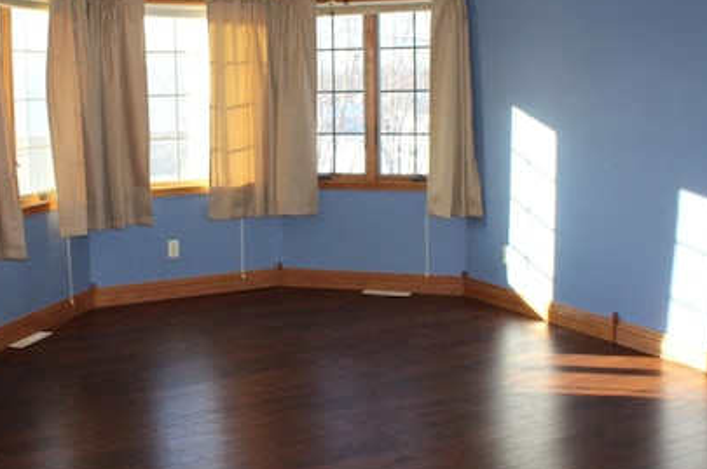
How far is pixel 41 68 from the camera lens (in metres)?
5.77

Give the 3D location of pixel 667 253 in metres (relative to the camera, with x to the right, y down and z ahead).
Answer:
(1.66, 0.10, 5.19)

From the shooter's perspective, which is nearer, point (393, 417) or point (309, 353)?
point (393, 417)

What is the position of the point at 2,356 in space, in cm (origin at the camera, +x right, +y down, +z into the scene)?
(-194, 67, 528)

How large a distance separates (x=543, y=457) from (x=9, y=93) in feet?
11.8

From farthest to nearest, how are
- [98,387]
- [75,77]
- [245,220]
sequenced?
[245,220], [75,77], [98,387]

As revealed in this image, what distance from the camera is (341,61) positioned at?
664 centimetres

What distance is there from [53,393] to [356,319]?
2.00 metres

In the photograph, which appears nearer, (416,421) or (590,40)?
(416,421)

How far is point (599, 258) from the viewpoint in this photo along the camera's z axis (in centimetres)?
562

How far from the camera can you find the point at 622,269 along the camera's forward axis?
548 centimetres

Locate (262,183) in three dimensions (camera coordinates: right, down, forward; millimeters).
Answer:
(-628, -350, 6634)

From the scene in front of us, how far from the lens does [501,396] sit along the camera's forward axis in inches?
184

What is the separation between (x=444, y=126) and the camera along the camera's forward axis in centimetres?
632

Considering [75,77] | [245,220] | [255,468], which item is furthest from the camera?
[245,220]

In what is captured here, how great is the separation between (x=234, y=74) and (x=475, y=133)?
5.47ft

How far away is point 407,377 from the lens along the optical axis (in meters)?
4.93

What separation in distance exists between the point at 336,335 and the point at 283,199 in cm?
131

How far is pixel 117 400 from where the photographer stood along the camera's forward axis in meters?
4.61

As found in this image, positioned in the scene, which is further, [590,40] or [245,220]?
[245,220]

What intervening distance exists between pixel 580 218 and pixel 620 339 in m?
0.72

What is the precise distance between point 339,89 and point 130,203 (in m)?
1.65

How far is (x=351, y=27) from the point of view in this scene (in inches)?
259
